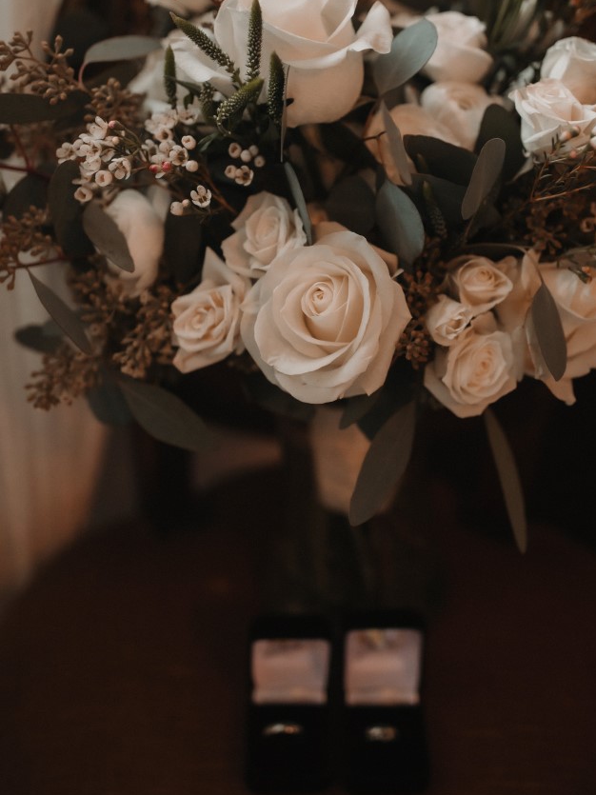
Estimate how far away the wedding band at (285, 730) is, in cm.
71.6
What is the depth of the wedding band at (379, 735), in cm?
72.2
